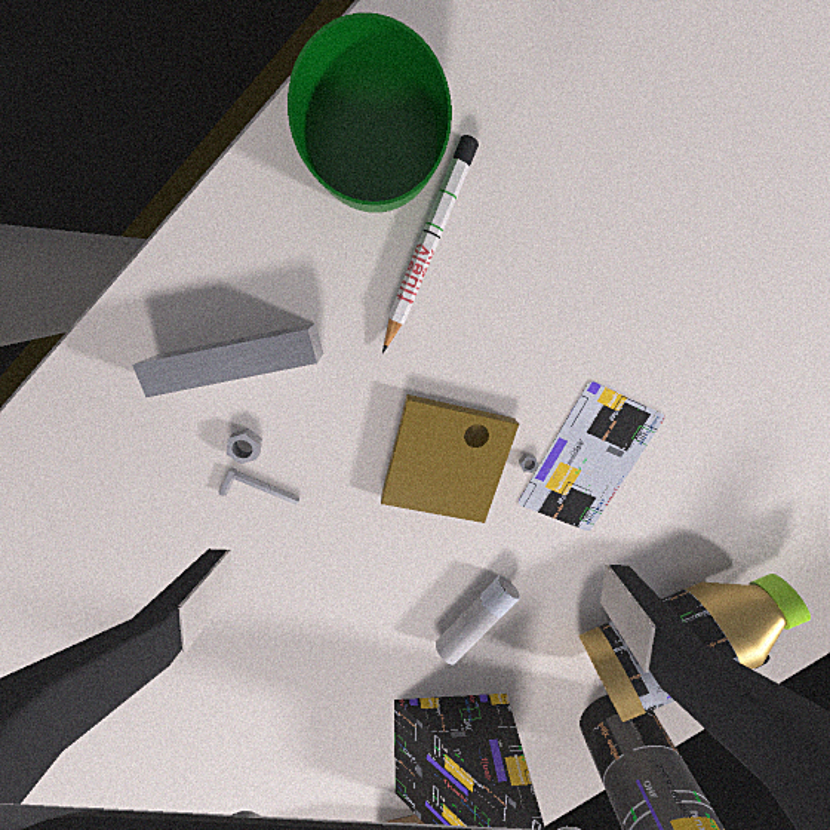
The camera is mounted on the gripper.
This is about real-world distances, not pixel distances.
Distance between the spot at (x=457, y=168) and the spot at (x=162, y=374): 16.6 centimetres
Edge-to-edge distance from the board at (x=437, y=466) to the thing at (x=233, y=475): 4.7 centimetres
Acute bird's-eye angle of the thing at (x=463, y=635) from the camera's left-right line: 53°
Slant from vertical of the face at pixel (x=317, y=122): 89°
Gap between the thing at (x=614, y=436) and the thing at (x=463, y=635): 5.0 centimetres
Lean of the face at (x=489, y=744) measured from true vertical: 0°
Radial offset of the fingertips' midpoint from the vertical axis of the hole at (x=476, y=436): 4.3 centimetres
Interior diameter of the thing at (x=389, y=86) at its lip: 5.9 centimetres
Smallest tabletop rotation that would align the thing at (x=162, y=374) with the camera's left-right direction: 11°
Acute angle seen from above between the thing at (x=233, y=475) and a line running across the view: 29°
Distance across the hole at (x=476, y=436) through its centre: 1.4 centimetres
